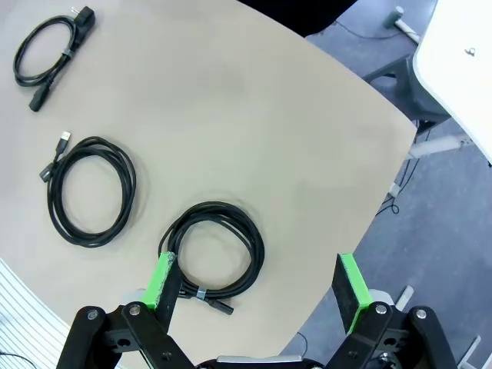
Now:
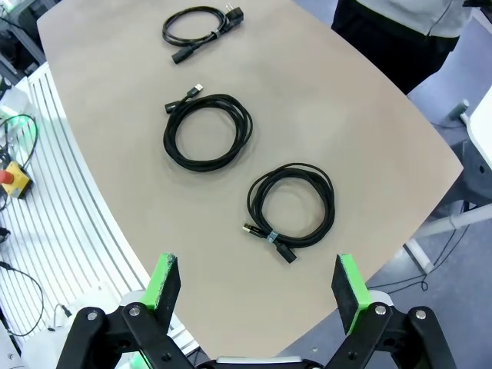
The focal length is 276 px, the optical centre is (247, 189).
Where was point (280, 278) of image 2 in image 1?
[226, 327]
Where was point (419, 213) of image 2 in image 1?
[369, 207]
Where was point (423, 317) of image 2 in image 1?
on the gripper
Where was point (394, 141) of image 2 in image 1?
[321, 123]
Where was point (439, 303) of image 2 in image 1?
[413, 222]
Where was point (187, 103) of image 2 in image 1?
[60, 163]
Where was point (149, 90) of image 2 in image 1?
[21, 156]
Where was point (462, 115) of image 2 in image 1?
[398, 22]
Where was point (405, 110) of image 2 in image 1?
[329, 74]
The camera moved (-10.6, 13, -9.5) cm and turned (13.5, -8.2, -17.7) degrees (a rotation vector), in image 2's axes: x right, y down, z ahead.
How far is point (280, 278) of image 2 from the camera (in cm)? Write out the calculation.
In image 1: (226, 327)
Lens distortion: too large to triangulate
Depth by eye ≈ 41.2 cm
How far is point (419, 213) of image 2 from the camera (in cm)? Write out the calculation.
In image 1: (369, 207)
Lens distortion: too large to triangulate
Depth by eye ≈ 42.9 cm
